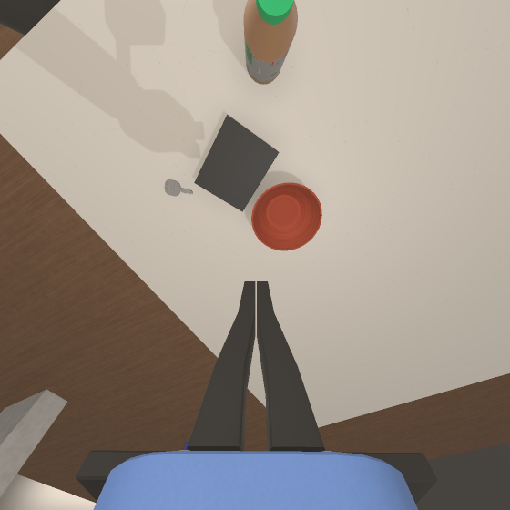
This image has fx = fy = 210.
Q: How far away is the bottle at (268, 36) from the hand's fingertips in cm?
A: 22.5 centimeters
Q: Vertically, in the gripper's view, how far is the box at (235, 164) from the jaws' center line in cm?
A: Up by 6.0 centimeters
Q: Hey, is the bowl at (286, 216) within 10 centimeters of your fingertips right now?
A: No
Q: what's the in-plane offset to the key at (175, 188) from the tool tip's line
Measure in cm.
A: Left by 14.2 centimeters and up by 2.0 centimeters
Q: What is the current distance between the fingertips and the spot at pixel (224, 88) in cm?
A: 32.3 centimeters
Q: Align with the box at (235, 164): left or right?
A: Left
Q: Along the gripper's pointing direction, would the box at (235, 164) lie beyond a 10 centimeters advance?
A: Yes
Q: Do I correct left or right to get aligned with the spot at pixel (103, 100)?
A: Left
